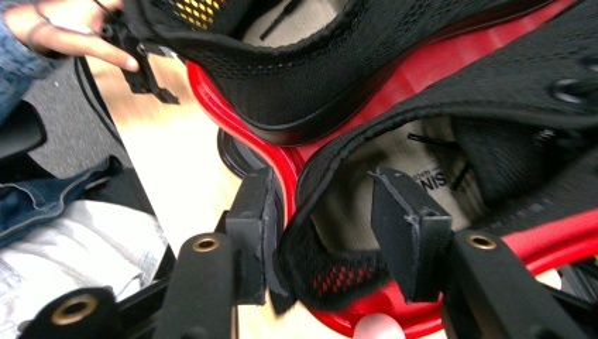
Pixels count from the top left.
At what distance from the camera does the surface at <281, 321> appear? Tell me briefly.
Along the camera's viewing axis, the surface at <281, 321> is 49 cm out.

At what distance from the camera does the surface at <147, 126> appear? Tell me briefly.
Along the camera's viewing axis, the surface at <147, 126> is 53 cm out.

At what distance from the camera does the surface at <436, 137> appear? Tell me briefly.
Along the camera's viewing axis, the surface at <436, 137> is 17 cm out.

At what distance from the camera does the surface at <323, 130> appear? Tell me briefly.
Along the camera's viewing axis, the surface at <323, 130> is 20 cm out.

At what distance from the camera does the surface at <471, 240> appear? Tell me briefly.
Along the camera's viewing axis, the surface at <471, 240> is 7 cm out.

